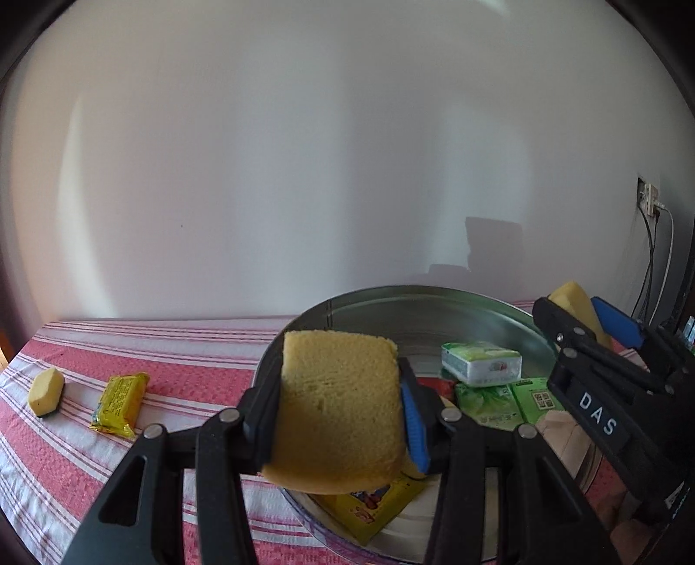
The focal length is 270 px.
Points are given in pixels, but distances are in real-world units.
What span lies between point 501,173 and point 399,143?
145 millimetres

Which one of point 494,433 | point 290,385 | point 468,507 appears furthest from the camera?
point 290,385

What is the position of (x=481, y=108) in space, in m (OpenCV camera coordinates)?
(0.175, -0.236, 0.233)

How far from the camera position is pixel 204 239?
0.986 ft

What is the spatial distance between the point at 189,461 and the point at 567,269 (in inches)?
21.52

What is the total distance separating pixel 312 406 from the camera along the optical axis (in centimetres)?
9.1

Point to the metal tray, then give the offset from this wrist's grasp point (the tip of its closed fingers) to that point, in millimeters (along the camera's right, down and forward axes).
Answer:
(361, 304), offset (21, -28, 133)

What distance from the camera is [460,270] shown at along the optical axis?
1.108ft

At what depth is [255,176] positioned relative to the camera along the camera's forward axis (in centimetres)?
27.0

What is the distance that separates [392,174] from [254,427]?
287 mm

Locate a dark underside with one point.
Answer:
(50, 413)

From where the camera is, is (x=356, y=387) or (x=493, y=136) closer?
(x=356, y=387)

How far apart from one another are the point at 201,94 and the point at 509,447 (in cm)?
39.1

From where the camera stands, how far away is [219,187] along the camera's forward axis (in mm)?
272

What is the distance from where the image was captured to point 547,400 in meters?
0.159

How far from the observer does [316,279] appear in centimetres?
33.4

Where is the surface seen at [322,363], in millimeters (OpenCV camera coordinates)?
(-7, 26, 104)

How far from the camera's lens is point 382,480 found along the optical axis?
77 mm

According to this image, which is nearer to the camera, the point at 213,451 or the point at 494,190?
the point at 213,451

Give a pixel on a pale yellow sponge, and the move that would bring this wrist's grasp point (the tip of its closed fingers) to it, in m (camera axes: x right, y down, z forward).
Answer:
(339,409), offset (0.000, 0.005, -0.040)
